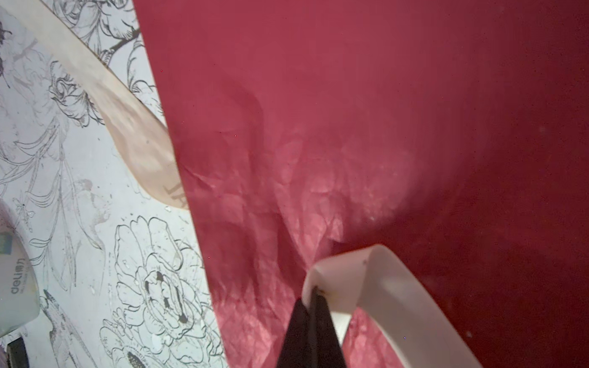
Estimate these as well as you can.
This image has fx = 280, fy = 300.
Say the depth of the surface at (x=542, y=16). 6.4 centimeters
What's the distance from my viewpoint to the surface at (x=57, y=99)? 20.9 centimeters
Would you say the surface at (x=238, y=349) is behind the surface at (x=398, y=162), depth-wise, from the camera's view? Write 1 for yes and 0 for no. 1
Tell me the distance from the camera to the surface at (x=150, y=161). 17.1 centimeters
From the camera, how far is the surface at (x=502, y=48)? 6.9 centimeters
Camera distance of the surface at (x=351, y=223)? 11.0 centimeters
